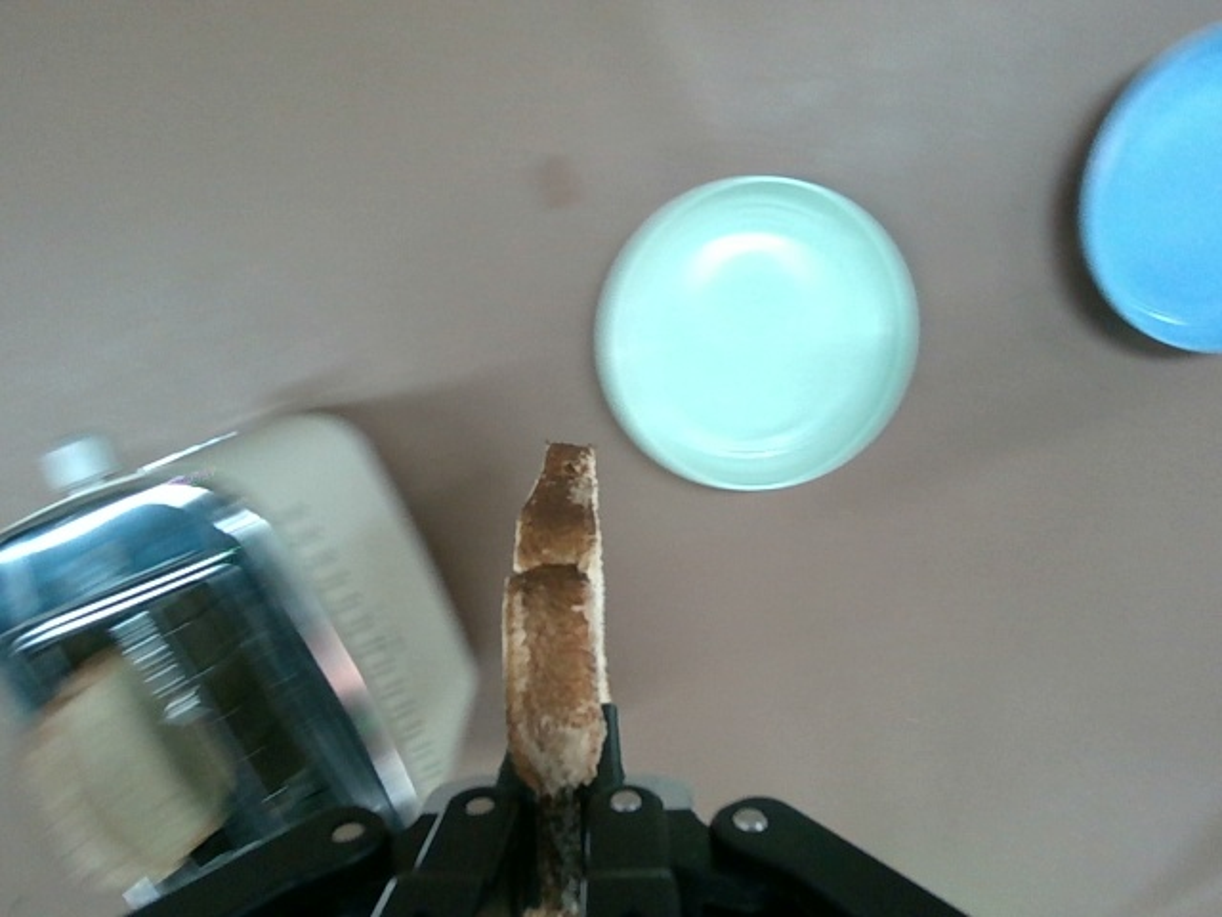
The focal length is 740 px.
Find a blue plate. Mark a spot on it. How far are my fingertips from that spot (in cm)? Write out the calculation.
Where the fingertips would meet: at (570, 746), depth: about 16.4 cm
Blue plate: at (1152, 182), depth: about 47.6 cm
Ahead = object depth - fingertip depth = 47.6 - 16.4 = 31.2 cm
Right of the fingertips: about 35.8 cm
Down from the fingertips: about -24.7 cm
Straight-line distance = sqrt(ahead^2 + right^2 + down^2) = sqrt(31.2^2 + 35.8^2 + (-24.7)^2) = 53.5 cm
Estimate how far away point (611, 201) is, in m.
0.47
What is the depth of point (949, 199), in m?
0.48
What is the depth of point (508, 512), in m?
0.52
